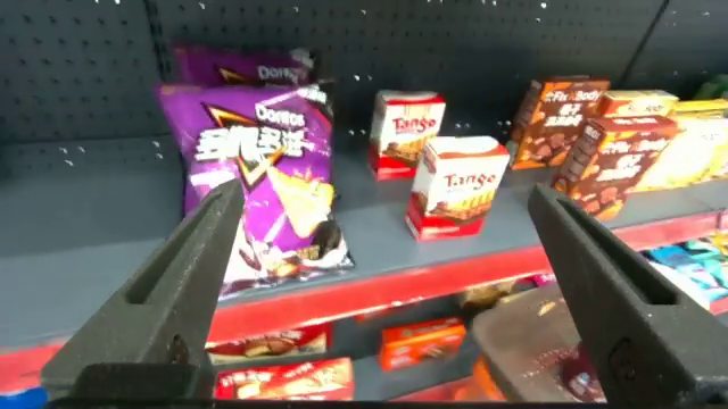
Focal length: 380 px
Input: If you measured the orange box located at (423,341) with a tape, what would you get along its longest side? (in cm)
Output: 18.2 cm
